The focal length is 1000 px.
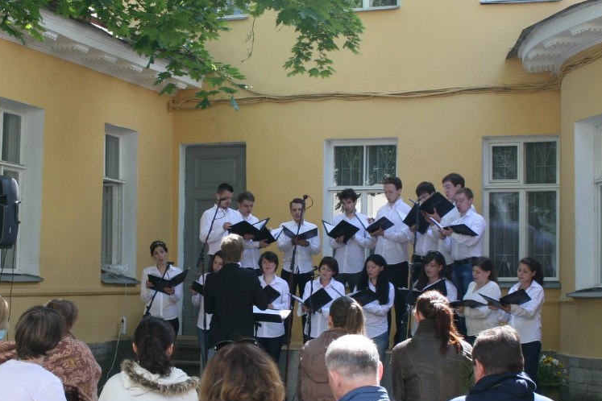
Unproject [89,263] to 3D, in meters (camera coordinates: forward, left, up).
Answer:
(11.82, 2.52, -0.75)

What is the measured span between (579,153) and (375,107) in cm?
282

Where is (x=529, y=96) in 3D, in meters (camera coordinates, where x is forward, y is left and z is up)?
(12.64, -2.79, 1.28)

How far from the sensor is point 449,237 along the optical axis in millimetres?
10731

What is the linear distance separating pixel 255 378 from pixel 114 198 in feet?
31.5

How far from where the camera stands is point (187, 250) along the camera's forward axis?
1378cm

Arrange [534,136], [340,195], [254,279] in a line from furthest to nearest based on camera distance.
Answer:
[534,136] → [340,195] → [254,279]

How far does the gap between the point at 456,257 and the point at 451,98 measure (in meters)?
2.88

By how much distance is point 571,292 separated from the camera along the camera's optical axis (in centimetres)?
1119

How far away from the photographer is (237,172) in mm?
13676

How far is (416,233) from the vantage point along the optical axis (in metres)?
10.5

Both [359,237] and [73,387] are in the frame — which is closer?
[73,387]

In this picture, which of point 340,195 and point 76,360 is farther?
point 340,195

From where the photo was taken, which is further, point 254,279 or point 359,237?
point 359,237

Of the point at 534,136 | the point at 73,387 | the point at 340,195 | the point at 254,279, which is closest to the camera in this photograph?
the point at 73,387

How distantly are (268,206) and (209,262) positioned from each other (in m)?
1.23

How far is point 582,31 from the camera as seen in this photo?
34.9ft

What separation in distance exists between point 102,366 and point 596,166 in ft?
20.0

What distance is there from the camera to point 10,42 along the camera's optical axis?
10.6 m

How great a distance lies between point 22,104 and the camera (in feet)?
35.7

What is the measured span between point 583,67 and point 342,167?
3.46 m

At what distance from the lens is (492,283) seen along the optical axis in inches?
383

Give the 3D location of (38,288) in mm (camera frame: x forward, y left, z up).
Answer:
(10868, 2889, -968)
